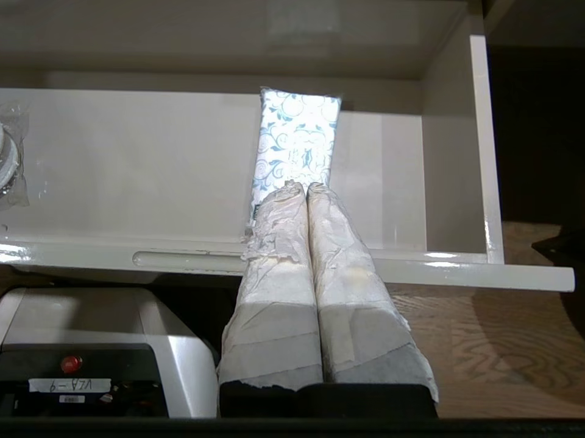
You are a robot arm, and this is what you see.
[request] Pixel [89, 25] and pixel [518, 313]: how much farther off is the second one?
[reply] ~46.6 cm
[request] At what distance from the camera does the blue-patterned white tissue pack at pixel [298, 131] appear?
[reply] ~51.2 cm
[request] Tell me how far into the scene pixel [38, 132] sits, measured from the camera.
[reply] ~53.9 cm
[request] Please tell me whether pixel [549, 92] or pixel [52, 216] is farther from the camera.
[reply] pixel [549, 92]
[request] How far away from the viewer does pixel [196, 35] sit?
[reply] ~47.5 cm
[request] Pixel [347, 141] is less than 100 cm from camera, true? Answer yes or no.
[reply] yes
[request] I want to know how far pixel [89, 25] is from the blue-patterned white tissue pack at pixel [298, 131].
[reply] ~28.8 cm
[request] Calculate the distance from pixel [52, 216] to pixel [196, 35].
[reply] ~31.1 cm
